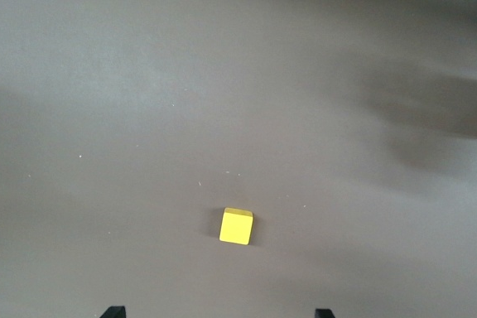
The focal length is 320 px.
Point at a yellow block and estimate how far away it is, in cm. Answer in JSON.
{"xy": [236, 228], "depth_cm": 53.7}
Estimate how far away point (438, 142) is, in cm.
55.6
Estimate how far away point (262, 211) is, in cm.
58.1
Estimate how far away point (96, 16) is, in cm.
53.0
